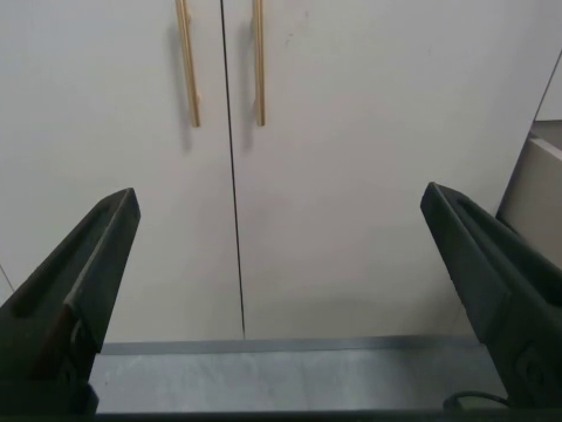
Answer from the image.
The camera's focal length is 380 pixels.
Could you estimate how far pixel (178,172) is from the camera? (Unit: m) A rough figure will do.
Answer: Estimated at 0.52 m.
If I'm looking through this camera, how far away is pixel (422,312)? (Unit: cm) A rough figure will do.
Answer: 73 cm from the camera.
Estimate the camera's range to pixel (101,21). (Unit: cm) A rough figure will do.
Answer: The camera is 40 cm from pixel (101,21).
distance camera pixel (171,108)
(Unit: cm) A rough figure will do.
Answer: Close to 46 cm.
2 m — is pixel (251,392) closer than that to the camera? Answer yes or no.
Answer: yes
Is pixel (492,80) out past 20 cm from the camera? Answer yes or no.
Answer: yes
